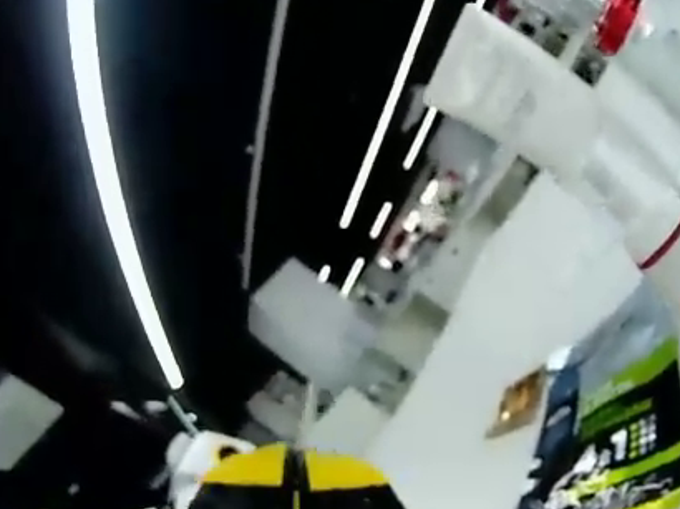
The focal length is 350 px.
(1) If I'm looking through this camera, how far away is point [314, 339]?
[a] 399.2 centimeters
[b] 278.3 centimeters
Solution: a
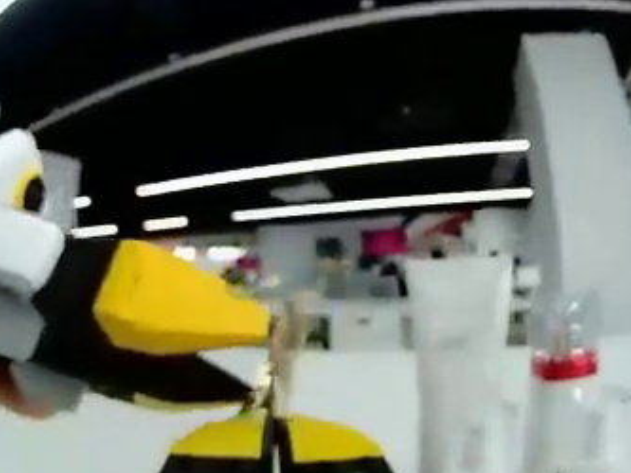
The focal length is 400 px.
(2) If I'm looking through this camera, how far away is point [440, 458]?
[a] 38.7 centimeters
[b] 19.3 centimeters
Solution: b
